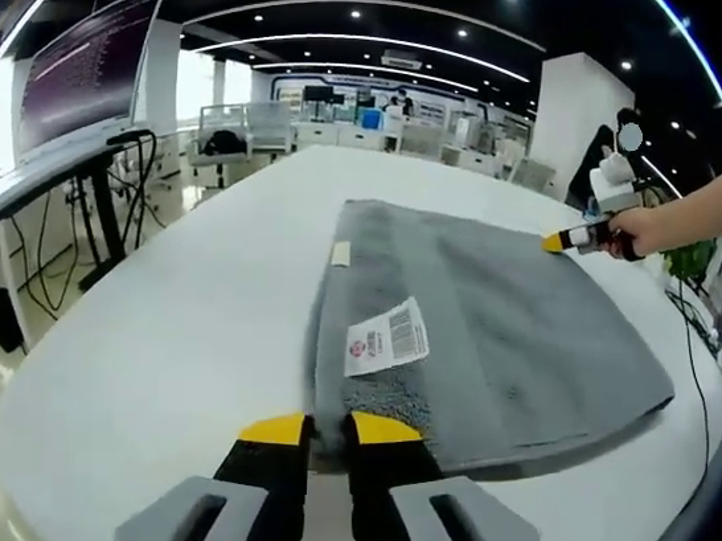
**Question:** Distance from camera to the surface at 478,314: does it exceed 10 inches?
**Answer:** no

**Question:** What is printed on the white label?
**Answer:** The label has a barcode and a small red logo with text on it.

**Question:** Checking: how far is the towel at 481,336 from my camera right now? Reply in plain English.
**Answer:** The estimated depth of the towel at 481,336 from the camera is 6.9 inches.

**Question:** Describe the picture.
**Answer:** A gripper with yellow tips is at the edge of a folded grey cloth on a white table, while a hand at the right holds another yellow-tipped device at the cloth's far corner, with an office in the background.

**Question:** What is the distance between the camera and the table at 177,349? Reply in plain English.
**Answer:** The range from the camera to the table at 177,349 is 5.5 inches.

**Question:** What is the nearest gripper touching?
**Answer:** Its yellow-tipped jaws are at the near edge of a folded grey cloth.

